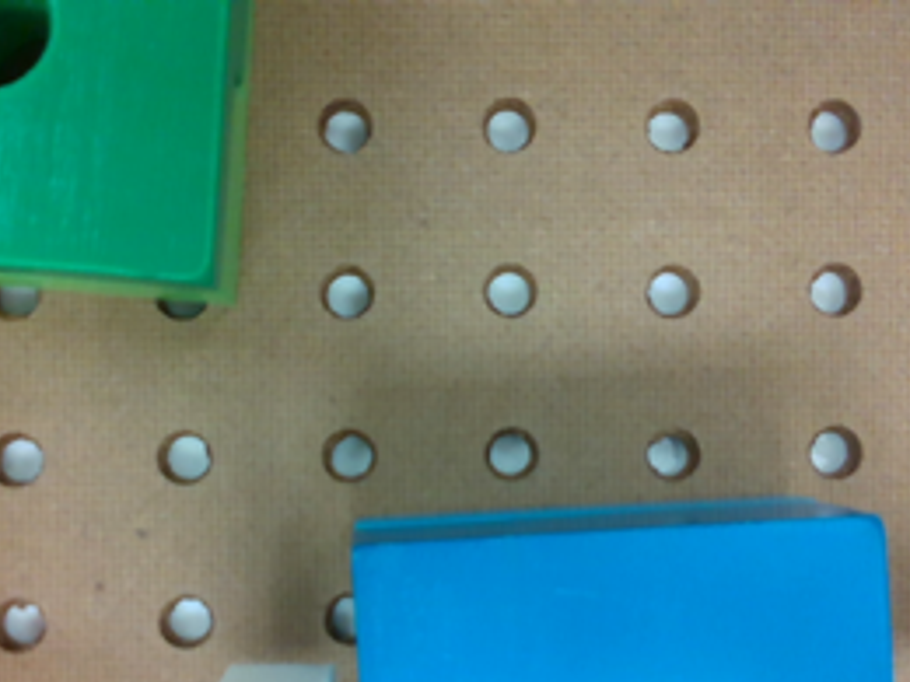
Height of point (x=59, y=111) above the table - 3.1 centimetres
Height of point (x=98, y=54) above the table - 3.1 centimetres
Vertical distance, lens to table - 16.6 centimetres
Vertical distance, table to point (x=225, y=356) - 0.0 centimetres
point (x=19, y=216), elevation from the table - 3.1 centimetres
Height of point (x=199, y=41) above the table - 3.1 centimetres
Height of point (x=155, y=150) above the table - 3.1 centimetres
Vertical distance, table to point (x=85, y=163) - 3.1 centimetres
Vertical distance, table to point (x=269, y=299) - 0.0 centimetres
